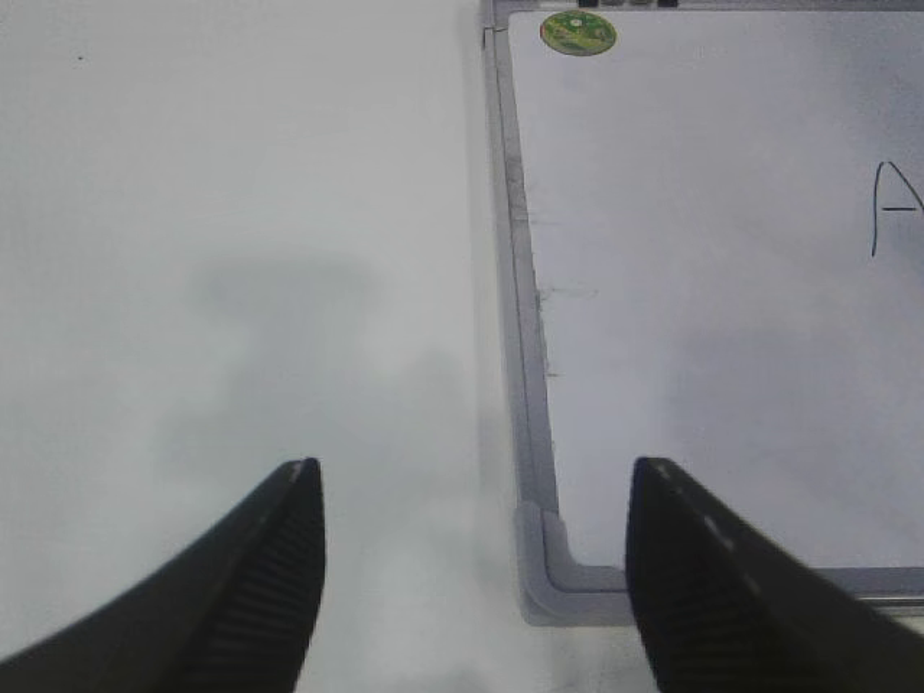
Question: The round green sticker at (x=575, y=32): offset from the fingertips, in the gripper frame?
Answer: right by 2.8in, up by 3.2in, forward by 16.2in

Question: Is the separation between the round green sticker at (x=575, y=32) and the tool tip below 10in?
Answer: no

